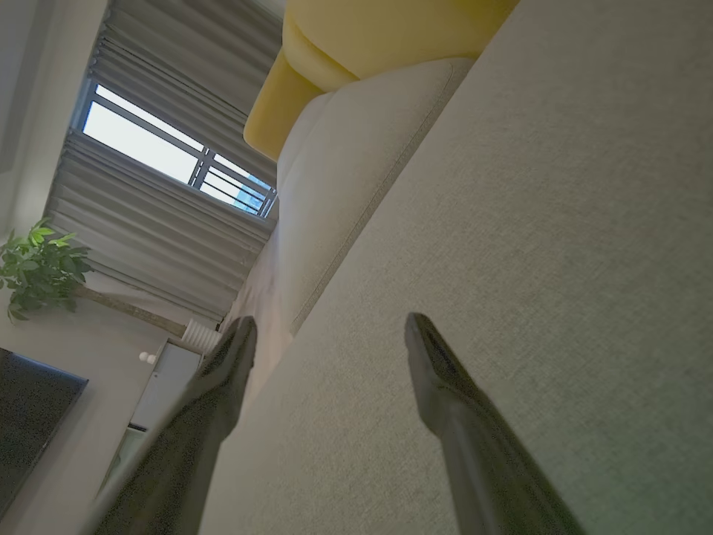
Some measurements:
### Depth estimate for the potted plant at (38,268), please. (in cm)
It's 269.6 centimeters away.

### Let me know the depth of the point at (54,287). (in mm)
The point at (54,287) sits about 2851 millimeters away.

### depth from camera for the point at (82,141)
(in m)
Its depth is about 3.281 meters.

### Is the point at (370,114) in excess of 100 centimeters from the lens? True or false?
false

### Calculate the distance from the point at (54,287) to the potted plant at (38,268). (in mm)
Straight line: 226 millimeters.

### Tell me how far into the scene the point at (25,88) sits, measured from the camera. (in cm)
Close to 279.1 centimeters.

